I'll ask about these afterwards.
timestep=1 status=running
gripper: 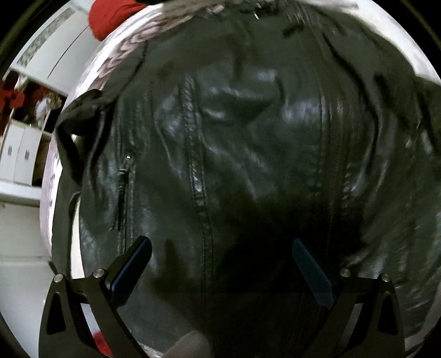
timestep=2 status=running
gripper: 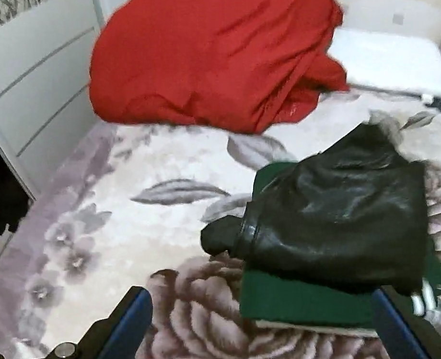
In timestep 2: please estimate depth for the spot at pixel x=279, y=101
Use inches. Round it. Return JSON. {"result_in": 32}
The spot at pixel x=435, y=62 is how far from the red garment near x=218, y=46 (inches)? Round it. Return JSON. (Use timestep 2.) {"result_in": 33}
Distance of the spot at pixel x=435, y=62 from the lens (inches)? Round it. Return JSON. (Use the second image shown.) {"result_in": 34}
